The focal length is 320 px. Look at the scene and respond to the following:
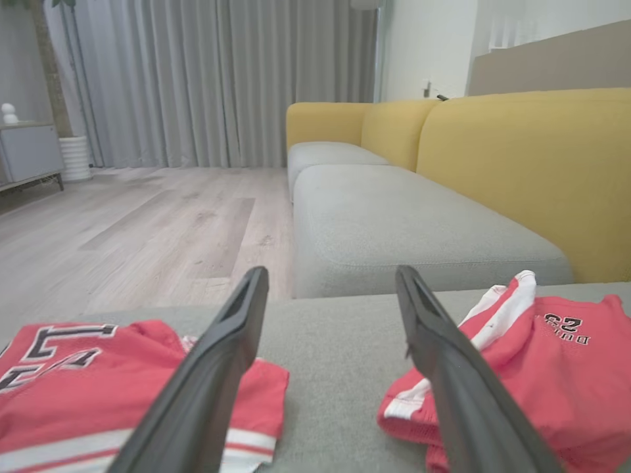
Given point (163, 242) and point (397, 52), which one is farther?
point (397, 52)

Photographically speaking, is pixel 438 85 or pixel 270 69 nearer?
pixel 438 85

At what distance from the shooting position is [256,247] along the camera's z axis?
149.1 centimetres

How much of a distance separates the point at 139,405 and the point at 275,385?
89 mm

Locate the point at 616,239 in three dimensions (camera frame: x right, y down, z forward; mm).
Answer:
(612, 5, 605)

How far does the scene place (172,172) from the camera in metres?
3.213

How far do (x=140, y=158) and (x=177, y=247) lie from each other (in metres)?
2.426

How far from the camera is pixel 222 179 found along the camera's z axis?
290.5cm

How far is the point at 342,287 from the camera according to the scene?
1.972 ft

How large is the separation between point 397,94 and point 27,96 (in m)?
2.935

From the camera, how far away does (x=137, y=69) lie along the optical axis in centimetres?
316.1

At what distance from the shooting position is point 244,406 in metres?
0.220

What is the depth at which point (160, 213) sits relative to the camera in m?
1.957

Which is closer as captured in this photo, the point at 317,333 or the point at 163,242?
the point at 317,333

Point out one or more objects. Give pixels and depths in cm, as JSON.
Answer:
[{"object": "shorts", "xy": [573, 374], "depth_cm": 23.5}, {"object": "yellow backrest", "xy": [566, 171], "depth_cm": 72.1}, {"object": "jersey", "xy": [73, 381], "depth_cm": 20.2}]

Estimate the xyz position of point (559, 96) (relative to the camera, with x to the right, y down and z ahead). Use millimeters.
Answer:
(635, -365, 802)

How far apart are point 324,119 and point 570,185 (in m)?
2.276

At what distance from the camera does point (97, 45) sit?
3.064 meters
